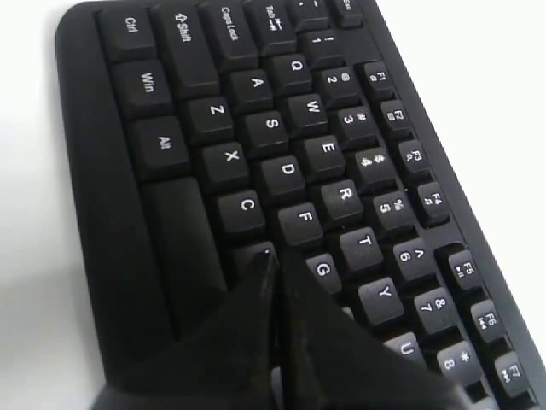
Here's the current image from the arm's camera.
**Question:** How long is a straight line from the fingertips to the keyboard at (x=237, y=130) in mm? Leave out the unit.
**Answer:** 68

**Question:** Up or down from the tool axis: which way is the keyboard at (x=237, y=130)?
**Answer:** up

